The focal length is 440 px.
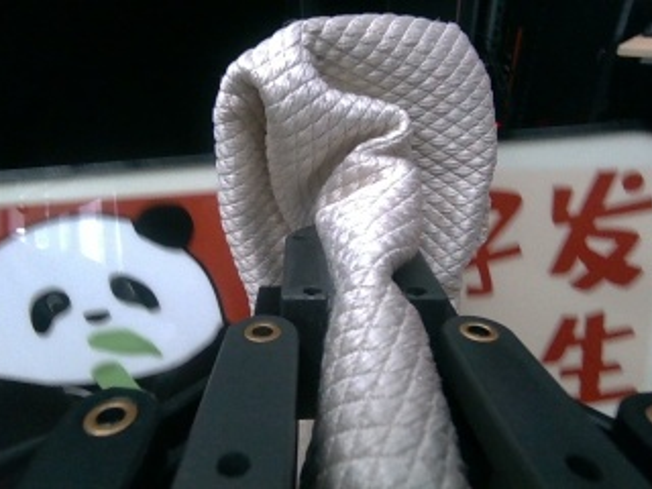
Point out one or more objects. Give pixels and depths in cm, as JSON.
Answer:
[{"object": "cloth", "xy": [359, 192], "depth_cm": 9.4}]

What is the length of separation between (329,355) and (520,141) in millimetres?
133

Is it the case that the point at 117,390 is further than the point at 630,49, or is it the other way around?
the point at 630,49

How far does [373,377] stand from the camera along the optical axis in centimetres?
6.6

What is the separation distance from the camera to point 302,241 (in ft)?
0.319

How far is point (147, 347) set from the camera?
164mm

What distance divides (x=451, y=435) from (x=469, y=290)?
12.4cm

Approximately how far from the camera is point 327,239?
0.305 feet

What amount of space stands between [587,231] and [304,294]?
5.83 inches

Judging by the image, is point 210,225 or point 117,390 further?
point 210,225

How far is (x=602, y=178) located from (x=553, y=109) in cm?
169.9

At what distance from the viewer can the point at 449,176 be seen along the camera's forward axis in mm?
102

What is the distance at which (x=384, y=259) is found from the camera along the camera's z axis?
8.5 centimetres

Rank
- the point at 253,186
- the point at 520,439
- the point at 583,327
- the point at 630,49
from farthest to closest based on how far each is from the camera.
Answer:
the point at 630,49 > the point at 583,327 > the point at 253,186 > the point at 520,439

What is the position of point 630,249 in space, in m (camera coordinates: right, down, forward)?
(0.122, 0.002, 0.184)

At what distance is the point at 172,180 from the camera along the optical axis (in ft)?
0.509

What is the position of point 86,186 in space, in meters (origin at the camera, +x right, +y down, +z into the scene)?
(-0.085, -0.021, 0.152)

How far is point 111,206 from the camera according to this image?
0.154m
